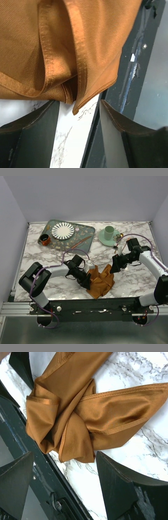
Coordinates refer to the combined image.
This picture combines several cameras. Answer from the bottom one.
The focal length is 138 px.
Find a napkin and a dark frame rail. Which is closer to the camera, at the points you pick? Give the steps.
Napkin: at (90, 411), depth ~ 23.5 cm
Dark frame rail: at (9, 422), depth ~ 40.4 cm
Comparison: 23.5 < 40.4
Answer: napkin
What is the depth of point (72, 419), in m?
0.233
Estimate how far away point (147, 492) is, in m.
0.051
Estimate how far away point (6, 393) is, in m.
0.241
